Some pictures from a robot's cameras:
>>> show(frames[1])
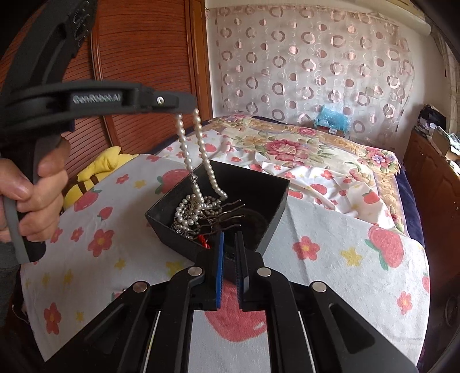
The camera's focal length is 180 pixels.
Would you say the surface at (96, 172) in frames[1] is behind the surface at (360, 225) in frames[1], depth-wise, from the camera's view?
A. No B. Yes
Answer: B
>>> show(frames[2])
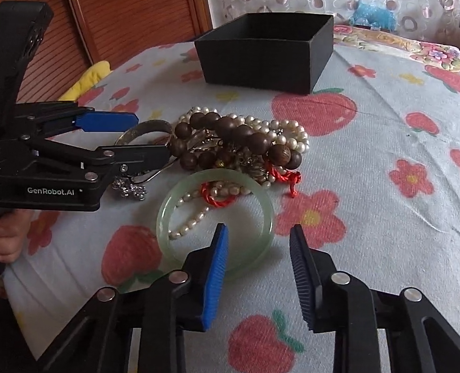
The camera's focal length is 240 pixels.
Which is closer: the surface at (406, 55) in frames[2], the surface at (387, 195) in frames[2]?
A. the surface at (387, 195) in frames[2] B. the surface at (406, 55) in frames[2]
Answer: A
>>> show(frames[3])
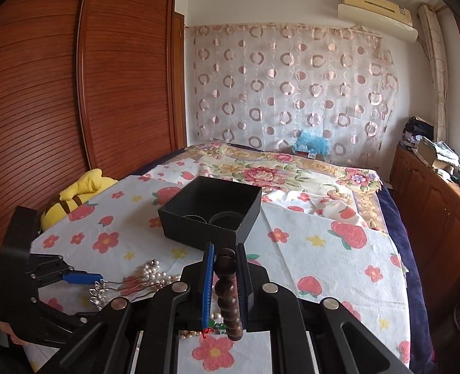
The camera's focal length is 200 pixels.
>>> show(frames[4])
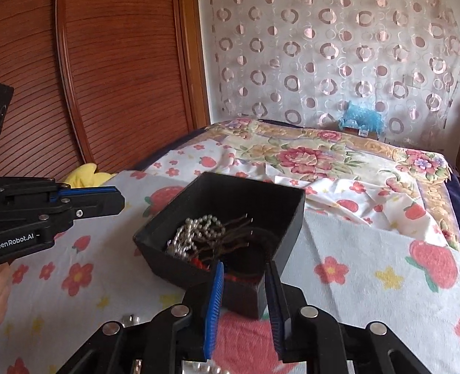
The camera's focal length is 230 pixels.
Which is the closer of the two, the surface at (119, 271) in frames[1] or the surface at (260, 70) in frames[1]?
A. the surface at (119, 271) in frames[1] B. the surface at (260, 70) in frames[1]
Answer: A
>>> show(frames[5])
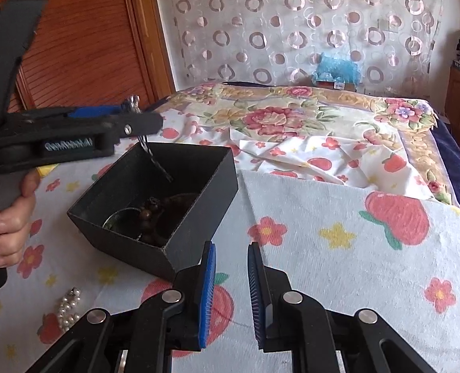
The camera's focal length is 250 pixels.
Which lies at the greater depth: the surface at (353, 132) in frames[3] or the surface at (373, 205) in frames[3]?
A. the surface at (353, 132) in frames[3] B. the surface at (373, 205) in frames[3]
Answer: A
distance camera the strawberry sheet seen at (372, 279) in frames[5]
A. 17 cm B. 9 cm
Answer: A
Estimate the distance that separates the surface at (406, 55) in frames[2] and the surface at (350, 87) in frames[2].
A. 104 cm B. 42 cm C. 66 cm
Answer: A
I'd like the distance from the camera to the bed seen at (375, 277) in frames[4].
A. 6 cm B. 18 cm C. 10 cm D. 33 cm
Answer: B
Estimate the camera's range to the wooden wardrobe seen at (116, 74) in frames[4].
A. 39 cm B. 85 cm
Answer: B
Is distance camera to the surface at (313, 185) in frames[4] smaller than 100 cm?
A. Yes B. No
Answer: A
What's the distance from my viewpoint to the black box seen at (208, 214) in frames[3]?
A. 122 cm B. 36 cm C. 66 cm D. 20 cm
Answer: B
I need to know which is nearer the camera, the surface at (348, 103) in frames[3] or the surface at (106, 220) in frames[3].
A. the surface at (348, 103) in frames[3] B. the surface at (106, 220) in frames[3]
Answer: B
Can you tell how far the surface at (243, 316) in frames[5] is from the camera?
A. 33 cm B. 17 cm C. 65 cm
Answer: B
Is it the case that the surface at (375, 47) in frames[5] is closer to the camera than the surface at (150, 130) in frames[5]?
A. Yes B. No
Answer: B
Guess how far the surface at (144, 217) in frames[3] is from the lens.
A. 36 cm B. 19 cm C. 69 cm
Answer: A
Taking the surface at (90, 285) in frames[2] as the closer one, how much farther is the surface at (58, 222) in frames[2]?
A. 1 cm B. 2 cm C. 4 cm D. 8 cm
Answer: C
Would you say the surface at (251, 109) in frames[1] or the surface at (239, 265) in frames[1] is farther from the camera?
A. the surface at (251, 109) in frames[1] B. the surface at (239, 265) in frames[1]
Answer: A
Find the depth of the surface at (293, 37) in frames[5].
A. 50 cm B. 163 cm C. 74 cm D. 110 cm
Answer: B
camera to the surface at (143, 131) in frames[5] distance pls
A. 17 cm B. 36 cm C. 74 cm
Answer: A
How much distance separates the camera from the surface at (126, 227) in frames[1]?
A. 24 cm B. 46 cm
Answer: A
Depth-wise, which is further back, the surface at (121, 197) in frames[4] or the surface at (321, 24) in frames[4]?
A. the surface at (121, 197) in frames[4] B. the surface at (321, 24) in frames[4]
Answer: B
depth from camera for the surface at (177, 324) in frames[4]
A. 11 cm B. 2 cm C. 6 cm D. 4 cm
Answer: C
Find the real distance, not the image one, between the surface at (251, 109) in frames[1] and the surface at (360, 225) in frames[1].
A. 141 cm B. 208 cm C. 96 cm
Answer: B
